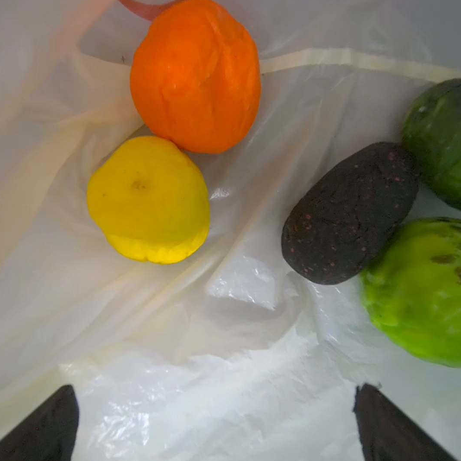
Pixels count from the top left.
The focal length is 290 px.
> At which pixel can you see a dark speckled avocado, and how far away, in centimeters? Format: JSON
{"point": [349, 214], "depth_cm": 16.3}
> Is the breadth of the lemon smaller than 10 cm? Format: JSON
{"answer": true}
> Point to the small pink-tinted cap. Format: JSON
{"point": null}
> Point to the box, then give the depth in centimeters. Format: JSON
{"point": null, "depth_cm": null}
